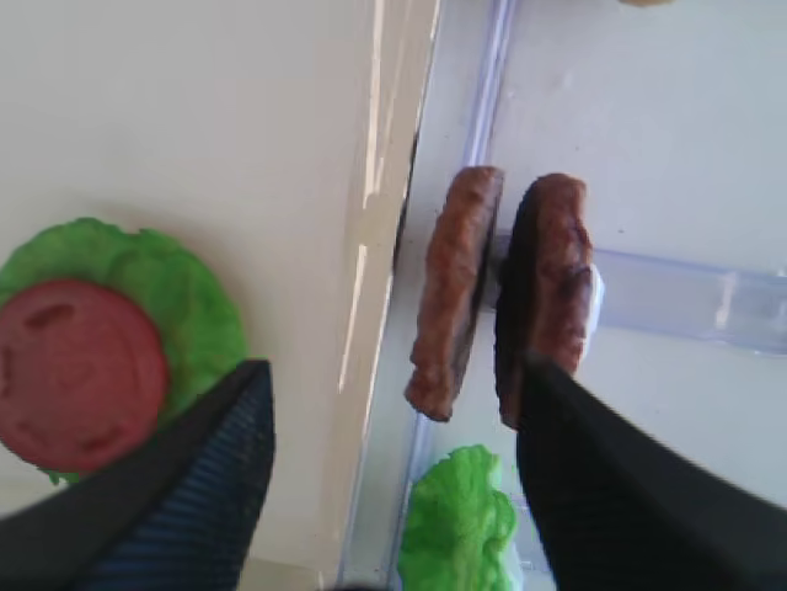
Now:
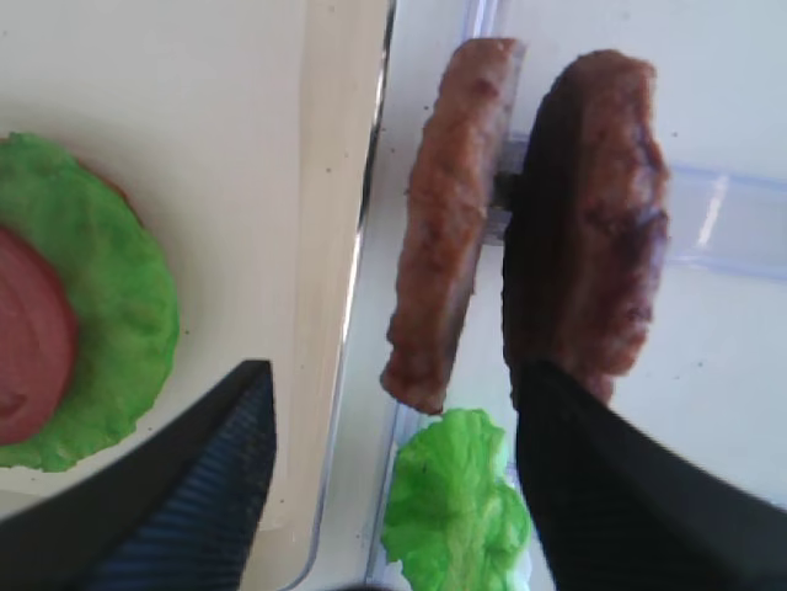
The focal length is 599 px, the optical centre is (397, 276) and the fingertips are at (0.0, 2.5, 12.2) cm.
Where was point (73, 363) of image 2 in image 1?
[161, 402]
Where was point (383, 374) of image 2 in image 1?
[406, 389]
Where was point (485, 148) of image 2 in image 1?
[475, 232]
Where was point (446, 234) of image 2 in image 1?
[450, 284]
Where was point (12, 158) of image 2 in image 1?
[138, 245]
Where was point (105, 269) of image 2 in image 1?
[194, 327]
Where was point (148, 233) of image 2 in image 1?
[231, 302]
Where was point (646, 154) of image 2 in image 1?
[577, 234]
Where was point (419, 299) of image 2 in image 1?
[433, 326]
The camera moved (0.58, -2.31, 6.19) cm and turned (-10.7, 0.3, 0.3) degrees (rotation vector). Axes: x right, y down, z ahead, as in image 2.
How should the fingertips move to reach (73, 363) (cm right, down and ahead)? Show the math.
Match in image 1: (161, 402)
Lens distortion: small
Without the rotation = (161, 402) rotated by (10.7, -0.3, -0.3) degrees = (163, 290)
Parallax in x = 163 - 73 = 90 px
Pixels from centre = 163 - 397 = -234 px
Depth = (focal length × move right - pixels from centre × move ahead) / parallax = (599 × 0.58 - (-234) × 6.19) / 90 = (347.42 - (-1448.46)) / 90 = 1795.88 / 90 = 20.0 cm
Right of the camera = (x - centre x) × depth / focal length = (73 - 397) × 20.0 / 599 = -10.8 cm
Down from the camera = (y - centre y) × depth / focal length = (363 - 276) × 20.0 / 599 = 2.9 cm
Offset = (right, down, depth) - fingertips = (-10.8, 2.9, 20.0) - (0.0, 2.5, 12.2) = (-10.8, 0.4, 7.8) cm
Is that point where the fingertips would close? no
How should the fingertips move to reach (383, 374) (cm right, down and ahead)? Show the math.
Match in image 1: (406, 389)
Lens distortion: small
Without the rotation = (406, 389) rotated by (10.7, -0.3, -0.3) degrees = (403, 276)
Parallax in y = 276 - 374 = -98 px
Pixels from centre = 276 - 276 = 0 px
Depth = (focal length × move down - pixels from centre × move ahead) / parallax = (599 × (-2.31) - 0 × 6.19) / (-98) = (-1383.69 - 0) / (-98) = -1383.69 / (-98) = 14.1 cm
Right of the camera = (x - centre x) × depth / focal length = (383 - 397) × 14.1 / 599 = -0.3 cm
Down from the camera = (y - centre y) × depth / focal length = (374 - 276) × 14.1 / 599 = 2.3 cm
Offset = (right, down, depth) - fingertips = (-0.3, 2.3, 14.1) - (0.0, 2.5, 12.2) = (-0.3, -0.2, 1.9) cm
Is that point where the fingertips would close? no
